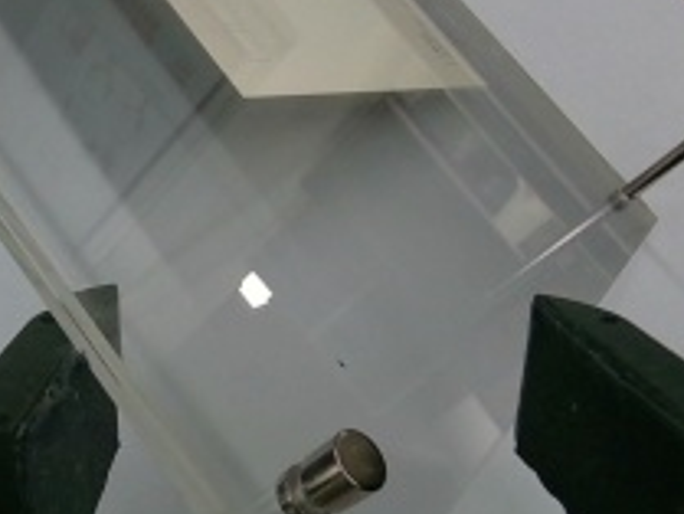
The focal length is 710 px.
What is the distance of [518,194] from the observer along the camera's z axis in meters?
0.241

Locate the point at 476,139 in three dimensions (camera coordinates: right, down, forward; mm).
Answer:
(44, -39, 245)

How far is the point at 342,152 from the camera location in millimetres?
204

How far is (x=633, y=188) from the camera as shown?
270 millimetres

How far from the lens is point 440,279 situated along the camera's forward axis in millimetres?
196

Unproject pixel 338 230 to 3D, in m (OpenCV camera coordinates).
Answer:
(-0.001, -0.007, 0.185)

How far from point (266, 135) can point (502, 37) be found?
14.9 cm

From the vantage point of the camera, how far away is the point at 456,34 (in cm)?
28.0

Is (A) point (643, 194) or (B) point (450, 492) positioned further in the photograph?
(A) point (643, 194)

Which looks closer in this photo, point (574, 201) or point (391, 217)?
point (391, 217)

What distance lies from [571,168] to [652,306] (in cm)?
5.6

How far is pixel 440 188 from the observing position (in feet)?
0.718

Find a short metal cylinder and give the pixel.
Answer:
(328, 479)

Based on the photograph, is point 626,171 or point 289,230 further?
point 626,171

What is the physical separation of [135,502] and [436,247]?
4.40 inches

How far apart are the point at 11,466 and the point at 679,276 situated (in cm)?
25.8

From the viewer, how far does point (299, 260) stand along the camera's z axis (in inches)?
6.76

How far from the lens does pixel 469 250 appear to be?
21.0 cm
